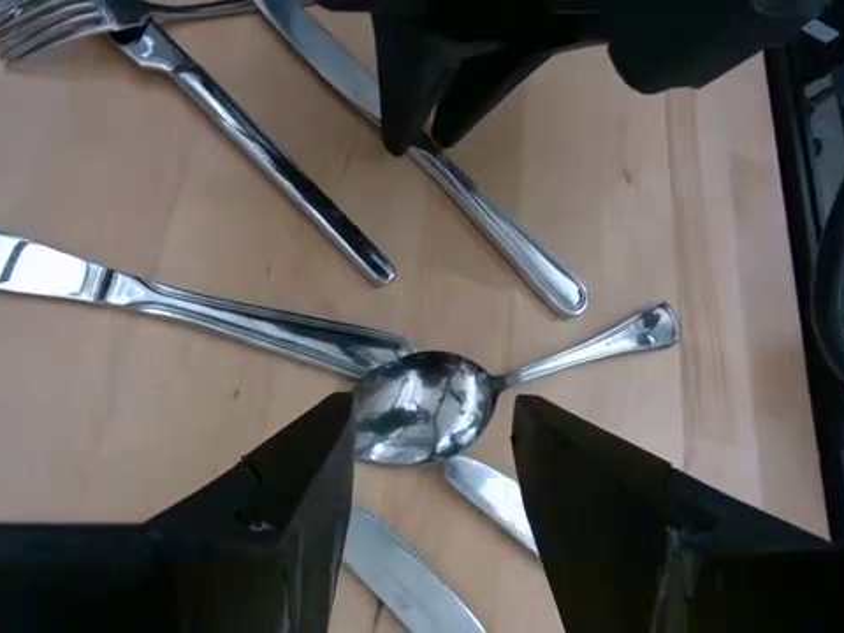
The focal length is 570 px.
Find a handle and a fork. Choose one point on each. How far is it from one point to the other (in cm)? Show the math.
Handle: at (347, 349), depth ≈ 20.7 cm
Fork: at (143, 41), depth ≈ 21.2 cm
Gap across the image ≈ 13.8 cm
Depth gap = 21.2 - 20.7 = 0.5 cm
Distance = √(gap across the image² + depth gap²) = √(13.8² + 0.5²) = 13.8 cm
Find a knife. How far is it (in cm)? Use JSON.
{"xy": [428, 607], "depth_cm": 19.2}
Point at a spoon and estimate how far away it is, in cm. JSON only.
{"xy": [424, 398], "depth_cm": 20.5}
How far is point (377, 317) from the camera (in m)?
0.22
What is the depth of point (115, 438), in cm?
17.5
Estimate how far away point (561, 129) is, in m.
0.29
